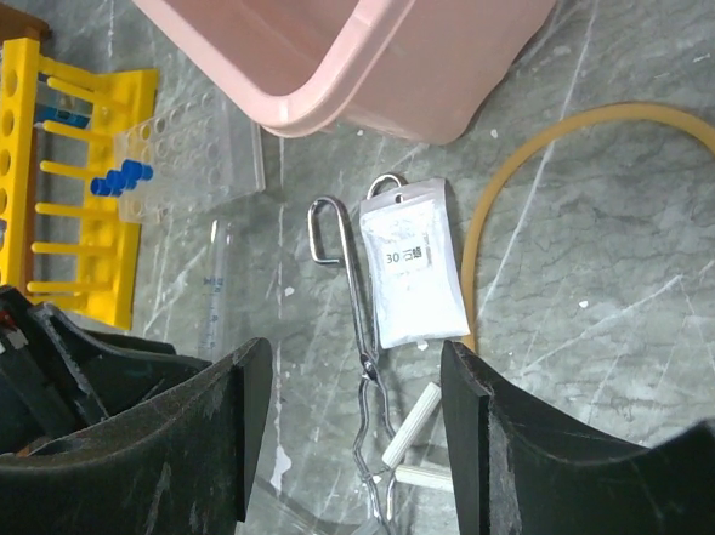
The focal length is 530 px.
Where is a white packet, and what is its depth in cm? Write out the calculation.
Pixel: (403, 218)
Edge pixels: (400, 187), (425, 338)
Size in the image = √((425 − 400)² + (338 − 187)²) = 153 px
True size ≈ 9.5 cm
Depth = focal length × true size ÷ size in the image = 530 × 9.5 ÷ 153 = 32.9 cm
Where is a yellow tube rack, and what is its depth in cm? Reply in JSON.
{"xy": [96, 296], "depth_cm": 49.0}
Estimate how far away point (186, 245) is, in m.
0.443
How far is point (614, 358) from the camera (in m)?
0.266
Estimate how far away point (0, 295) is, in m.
0.271
